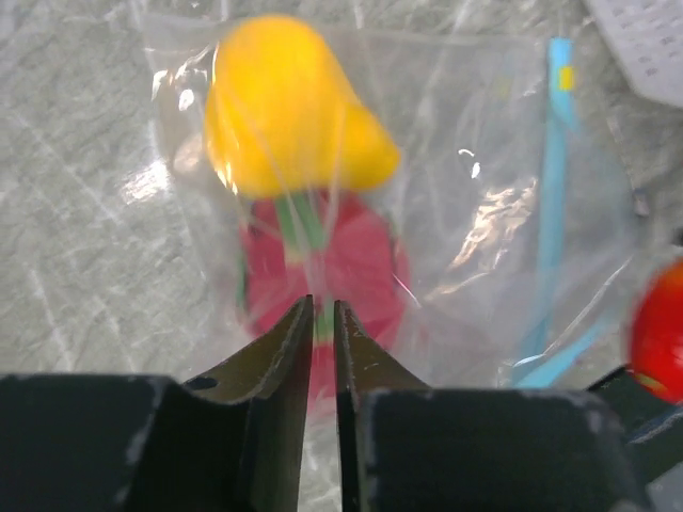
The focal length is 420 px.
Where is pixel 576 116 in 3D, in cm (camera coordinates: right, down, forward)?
(16.2, -9.7, 28.3)

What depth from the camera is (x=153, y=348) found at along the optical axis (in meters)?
0.278

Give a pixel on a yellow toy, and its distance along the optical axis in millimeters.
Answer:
(288, 107), 221 millimeters

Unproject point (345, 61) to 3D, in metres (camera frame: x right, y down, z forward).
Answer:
(0.003, -0.119, 0.251)

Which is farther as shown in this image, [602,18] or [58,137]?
[602,18]

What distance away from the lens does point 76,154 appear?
0.241m

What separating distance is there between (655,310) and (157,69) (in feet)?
0.941

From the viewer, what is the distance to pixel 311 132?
227 millimetres

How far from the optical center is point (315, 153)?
0.231m

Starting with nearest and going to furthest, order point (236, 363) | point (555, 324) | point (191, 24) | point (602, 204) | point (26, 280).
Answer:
point (236, 363) → point (191, 24) → point (26, 280) → point (602, 204) → point (555, 324)

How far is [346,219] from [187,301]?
117mm

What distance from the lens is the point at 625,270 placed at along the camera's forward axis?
320 millimetres

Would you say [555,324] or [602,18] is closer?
[602,18]

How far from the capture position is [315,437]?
1.033 ft

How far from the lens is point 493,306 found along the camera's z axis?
12.21 inches

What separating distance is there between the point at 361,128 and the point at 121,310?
0.624 feet

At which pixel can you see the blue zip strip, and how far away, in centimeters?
(553, 203), 29.6 centimeters

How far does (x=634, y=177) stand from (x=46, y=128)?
0.388 metres

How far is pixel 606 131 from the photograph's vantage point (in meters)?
0.289

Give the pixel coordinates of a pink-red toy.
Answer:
(352,267)
